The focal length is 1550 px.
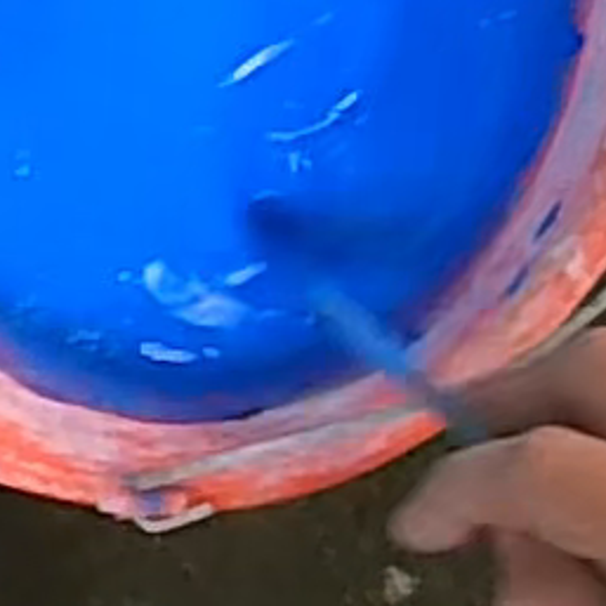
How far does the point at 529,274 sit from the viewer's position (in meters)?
0.360

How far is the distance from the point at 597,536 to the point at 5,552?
0.308m

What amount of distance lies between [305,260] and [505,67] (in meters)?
0.075

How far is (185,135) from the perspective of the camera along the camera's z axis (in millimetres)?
432

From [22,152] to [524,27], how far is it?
138mm

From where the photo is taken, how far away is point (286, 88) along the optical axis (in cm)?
43.3

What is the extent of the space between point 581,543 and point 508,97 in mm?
187

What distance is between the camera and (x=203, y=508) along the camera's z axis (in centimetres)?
36.0

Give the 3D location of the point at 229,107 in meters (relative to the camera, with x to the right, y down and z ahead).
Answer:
(-0.020, -0.053, 0.434)

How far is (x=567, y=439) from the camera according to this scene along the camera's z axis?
263 mm

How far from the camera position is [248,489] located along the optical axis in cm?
36.2

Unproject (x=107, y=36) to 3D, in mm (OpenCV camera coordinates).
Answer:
(-53, -72, 433)

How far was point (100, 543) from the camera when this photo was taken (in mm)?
518

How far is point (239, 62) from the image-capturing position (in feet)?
1.424

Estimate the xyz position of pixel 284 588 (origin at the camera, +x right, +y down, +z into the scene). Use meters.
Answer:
(-0.006, 0.094, 0.509)

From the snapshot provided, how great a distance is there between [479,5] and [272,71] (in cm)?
5.9

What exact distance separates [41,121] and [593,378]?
0.672 ft

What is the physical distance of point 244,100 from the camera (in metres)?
0.433
